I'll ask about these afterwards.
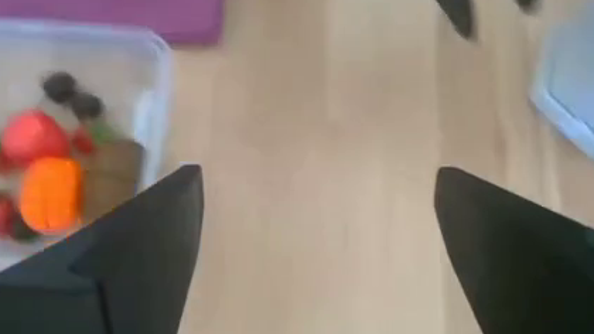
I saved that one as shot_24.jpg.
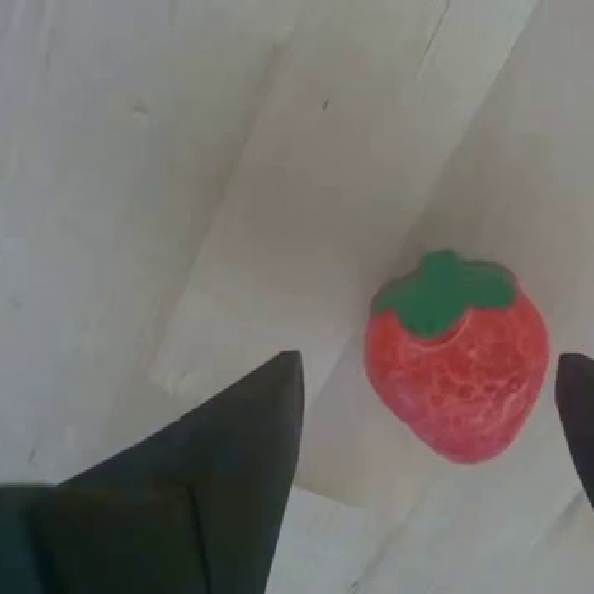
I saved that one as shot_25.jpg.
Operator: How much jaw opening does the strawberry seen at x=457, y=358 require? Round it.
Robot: Approximately 4cm.
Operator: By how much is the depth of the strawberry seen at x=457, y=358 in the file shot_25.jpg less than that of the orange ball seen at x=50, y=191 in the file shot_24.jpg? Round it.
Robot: 20cm.
